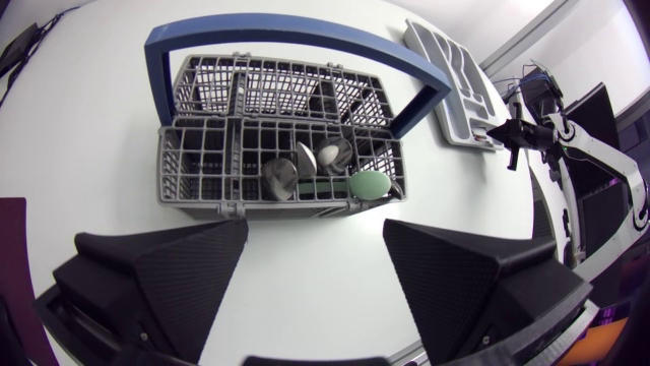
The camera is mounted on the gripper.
Operator: Could you check if the cutlery basket at (203, 175) is closer to the camera than 0.28m? Write 1 for yes and 0 for no.
Robot: 1
Operator: Which of the spot at (468, 23) and the spot at (342, 226) is at the greater distance from the camera?
Robot: The spot at (468, 23)
Operator: Determine whether the spot at (234, 143) or the spot at (121, 109) is closer to the camera.
Robot: The spot at (234, 143)
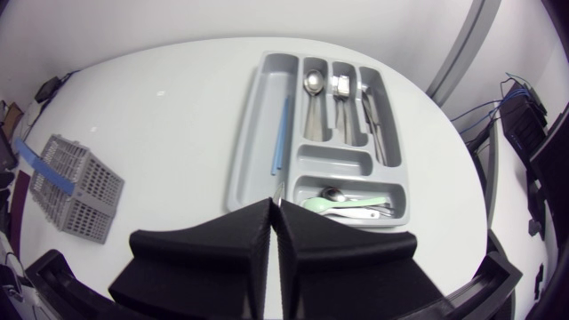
Operator: Could you check if the blue stick at (280, 133) is closer to the camera than 0.3m? Write 1 for yes and 0 for no.
Robot: 0
Operator: Which of the organizer at (253, 133) and the green-handled spoon at (350, 204) is at the greater distance from the camera?
Robot: The organizer
Operator: Determine whether the spot at (390, 164) or the spot at (110, 123) is closer to the camera.
Robot: The spot at (390, 164)
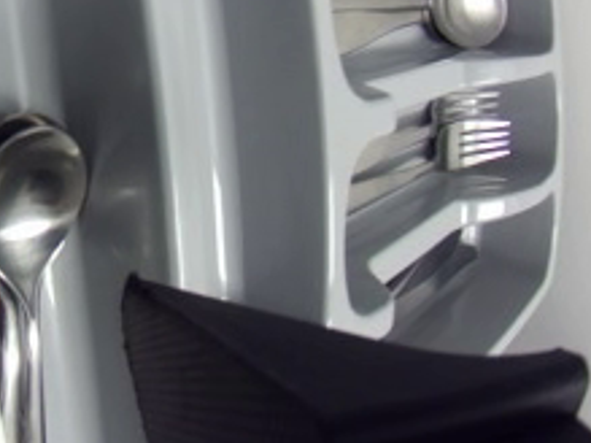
Operator: Could you check if the spot at (160, 79) is closer to the camera than 0.07m? Write 1 for yes and 0 for no.
Robot: 0
Operator: Which of the spot at (31, 114) and the spot at (79, 384) is at the greater distance from the camera?
Robot: The spot at (79, 384)
Operator: Determine whether the spot at (136, 71) or the spot at (198, 384) is closer to the camera.
Robot: The spot at (198, 384)
